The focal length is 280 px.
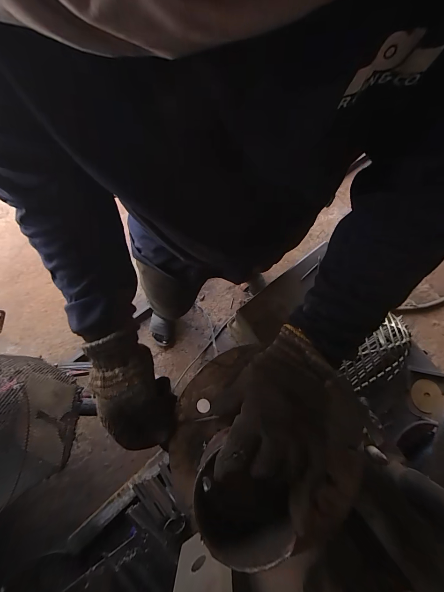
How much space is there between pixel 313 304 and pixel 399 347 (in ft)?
1.468

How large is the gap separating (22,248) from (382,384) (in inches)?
64.17

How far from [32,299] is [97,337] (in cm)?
122.8

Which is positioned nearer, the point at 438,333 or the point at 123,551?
the point at 123,551

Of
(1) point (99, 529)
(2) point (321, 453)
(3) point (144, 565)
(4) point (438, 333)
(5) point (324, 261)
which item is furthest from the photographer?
(4) point (438, 333)

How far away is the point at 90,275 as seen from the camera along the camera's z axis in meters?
0.315

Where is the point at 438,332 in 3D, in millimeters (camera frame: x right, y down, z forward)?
(976, 166, 1261)

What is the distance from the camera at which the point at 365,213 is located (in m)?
0.298

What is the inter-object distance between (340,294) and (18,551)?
156.0 centimetres

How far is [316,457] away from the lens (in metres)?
0.267

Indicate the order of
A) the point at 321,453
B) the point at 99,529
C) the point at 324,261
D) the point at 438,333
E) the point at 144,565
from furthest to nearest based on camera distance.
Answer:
the point at 438,333 → the point at 99,529 → the point at 144,565 → the point at 324,261 → the point at 321,453

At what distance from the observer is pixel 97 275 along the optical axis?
0.320 meters

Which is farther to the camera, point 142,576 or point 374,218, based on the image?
point 142,576

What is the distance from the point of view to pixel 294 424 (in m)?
0.271

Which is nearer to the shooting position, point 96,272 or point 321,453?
point 321,453

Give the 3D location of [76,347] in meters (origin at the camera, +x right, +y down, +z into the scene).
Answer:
(-0.636, 0.224, 1.217)

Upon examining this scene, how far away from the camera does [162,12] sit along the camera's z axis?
111 mm

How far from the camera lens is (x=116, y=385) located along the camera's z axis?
31.8cm

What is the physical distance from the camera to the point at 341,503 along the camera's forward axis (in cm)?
33.9

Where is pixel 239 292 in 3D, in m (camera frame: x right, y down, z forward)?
(0.081, -0.018, 1.281)

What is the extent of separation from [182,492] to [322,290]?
0.291 meters

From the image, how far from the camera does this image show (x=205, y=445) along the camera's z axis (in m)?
0.353

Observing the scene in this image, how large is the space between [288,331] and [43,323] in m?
1.298
